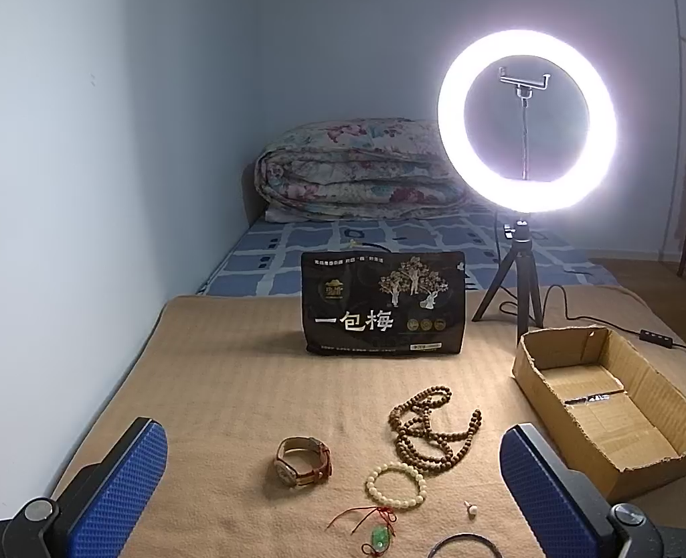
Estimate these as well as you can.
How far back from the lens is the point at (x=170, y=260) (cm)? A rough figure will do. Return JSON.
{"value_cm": 76}
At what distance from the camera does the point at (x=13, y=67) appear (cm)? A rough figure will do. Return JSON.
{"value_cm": 30}
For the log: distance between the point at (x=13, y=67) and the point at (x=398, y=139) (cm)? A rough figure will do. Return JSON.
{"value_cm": 111}
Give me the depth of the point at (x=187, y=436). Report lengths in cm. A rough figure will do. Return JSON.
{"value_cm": 44}
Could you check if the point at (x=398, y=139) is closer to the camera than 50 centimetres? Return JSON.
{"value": false}
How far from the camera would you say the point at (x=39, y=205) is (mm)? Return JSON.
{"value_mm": 379}
